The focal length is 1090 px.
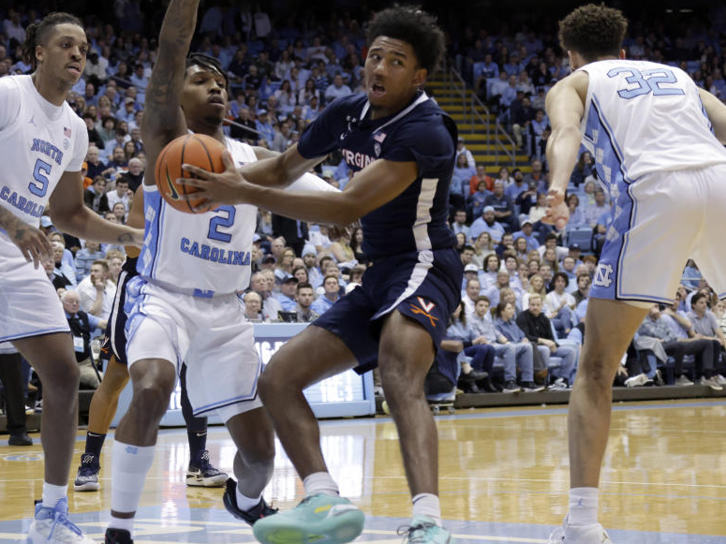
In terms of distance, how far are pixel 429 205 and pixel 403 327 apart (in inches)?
19.4

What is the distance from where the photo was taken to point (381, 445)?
8.87 m

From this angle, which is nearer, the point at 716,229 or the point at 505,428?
the point at 716,229

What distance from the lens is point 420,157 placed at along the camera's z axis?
382cm

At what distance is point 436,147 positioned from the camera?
153 inches

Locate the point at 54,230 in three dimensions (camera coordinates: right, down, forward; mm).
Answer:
(-3528, -472, 12444)

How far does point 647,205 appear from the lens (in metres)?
4.08

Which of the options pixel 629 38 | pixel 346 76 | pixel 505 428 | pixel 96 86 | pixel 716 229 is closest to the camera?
pixel 716 229

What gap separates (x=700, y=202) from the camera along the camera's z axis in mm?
4047

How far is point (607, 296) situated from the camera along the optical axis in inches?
160

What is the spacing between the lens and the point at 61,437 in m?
4.60

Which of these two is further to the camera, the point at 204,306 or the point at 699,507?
the point at 699,507

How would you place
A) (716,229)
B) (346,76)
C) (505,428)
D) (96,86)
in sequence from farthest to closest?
(346,76) → (96,86) → (505,428) → (716,229)

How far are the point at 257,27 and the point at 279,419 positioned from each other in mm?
20759

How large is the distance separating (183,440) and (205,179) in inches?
254

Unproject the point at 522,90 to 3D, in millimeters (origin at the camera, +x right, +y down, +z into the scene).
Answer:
(3431, -3916, 23542)

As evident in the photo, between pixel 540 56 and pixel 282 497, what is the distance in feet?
68.2

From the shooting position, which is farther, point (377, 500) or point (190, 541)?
point (377, 500)

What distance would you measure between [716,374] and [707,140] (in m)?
12.1

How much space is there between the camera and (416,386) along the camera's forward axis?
3.81 m

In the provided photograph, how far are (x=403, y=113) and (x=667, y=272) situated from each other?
1.13 metres

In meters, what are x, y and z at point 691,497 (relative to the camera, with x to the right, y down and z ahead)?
(1.70, 1.17, 5.67)

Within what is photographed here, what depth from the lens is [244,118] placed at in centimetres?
1891
